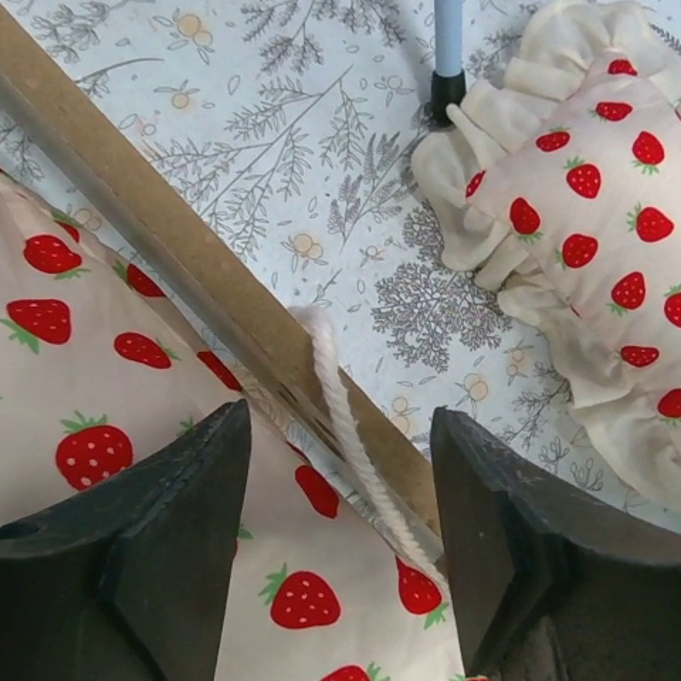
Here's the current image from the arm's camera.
Q: Compute the lateral displacement of the ruffle located at <528, 297> from the center of the fingertips.
Options: 9 cm right | 9 cm left
A: 9 cm right
Q: Tell me the along-axis distance from the gripper's tips to the ruffle located at <528, 297>.
Options: 19 cm | 14 cm
A: 14 cm
